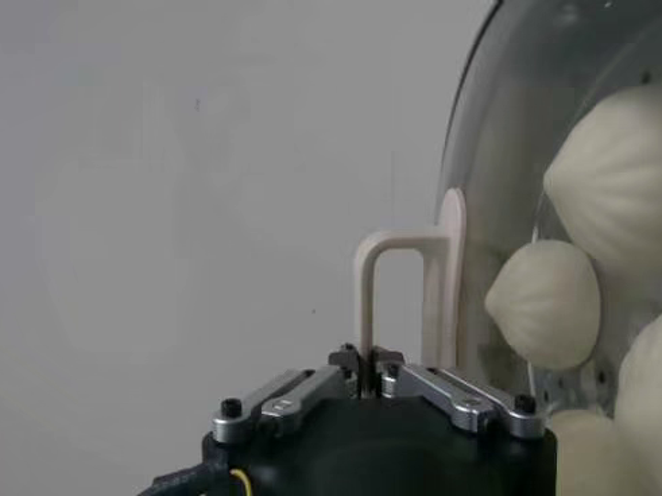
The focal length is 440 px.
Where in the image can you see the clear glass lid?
(499, 162)

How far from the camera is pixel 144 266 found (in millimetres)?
497

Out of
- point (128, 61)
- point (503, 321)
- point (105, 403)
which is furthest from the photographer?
point (105, 403)

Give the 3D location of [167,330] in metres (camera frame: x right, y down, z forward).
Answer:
(-0.185, 0.094, 0.505)

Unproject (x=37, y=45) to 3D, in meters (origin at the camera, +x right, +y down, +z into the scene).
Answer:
(-0.312, -0.215, 0.475)

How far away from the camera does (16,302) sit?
1.656ft

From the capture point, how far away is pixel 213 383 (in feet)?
1.679

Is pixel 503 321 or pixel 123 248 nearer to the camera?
pixel 503 321

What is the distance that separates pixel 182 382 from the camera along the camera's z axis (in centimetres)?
51.1

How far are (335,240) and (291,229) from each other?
0.162 ft

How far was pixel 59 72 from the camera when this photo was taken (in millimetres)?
478

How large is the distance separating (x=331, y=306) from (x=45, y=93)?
386 mm

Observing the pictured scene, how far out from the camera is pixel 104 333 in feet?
1.666

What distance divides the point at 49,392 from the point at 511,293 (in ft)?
1.722

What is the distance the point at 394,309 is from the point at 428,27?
31.1cm

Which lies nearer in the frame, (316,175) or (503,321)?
(503,321)

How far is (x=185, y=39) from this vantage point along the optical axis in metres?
0.476

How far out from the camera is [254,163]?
0.488 metres
